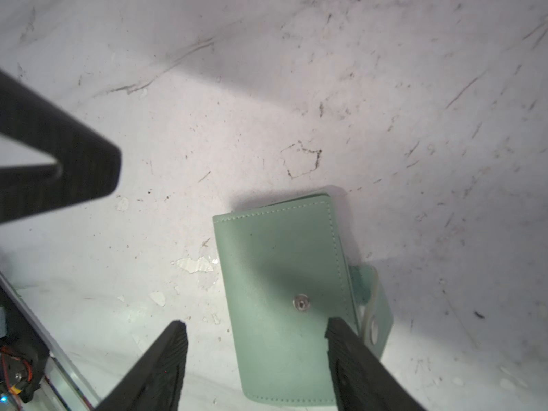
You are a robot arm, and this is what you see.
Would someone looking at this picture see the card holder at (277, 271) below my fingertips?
No.

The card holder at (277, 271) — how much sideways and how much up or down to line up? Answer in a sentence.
Jog 1.2cm to the right and 0.0cm up.

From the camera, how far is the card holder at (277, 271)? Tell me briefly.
About 12.5cm from the camera.

